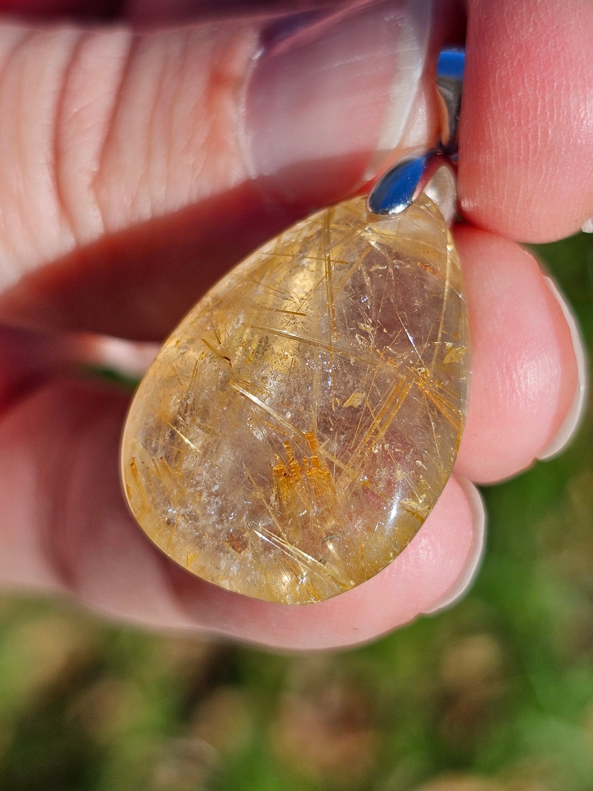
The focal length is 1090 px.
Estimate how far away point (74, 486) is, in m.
0.103
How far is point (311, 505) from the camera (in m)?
0.072
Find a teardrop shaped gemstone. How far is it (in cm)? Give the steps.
Position in the image: (305, 407)
Edges: (201, 575), (431, 205)
Size in pixels = √((431 - 201)² + (575 - 205)²) = 436 px
Real size ≈ 2.9 cm
Depth = focal length × real size / size in pixels = 1090 × 2.9 / 436 = 7.2 cm
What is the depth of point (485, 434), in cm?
8.3
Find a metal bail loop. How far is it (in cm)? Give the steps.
Position in the image: (430, 161)
Edges: (397, 214), (463, 51)
Size in pixels = √((463 - 397)² + (214 - 51)²) = 176 px
Real size ≈ 1.3 cm
Depth = focal length × real size / size in pixels = 1090 × 1.3 / 176 = 8.1 cm
